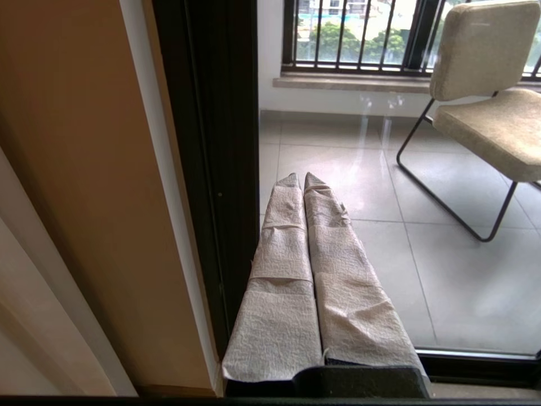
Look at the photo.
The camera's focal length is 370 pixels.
is point x=78, y=166 more distant from the lens than point x=155, y=233
(yes/no) no
Estimate the distance between the camera and point x=66, y=91. (in mm) Digits only. 418
Depth of point x=74, y=237 from the viewer, in mm? Digits only. 572
From the camera's point of view, which is nearer: point x=5, y=195 or point x=504, y=379? point x=5, y=195
How far is point x=204, y=384 from where the picture was taken, in mm? Digits only. 932
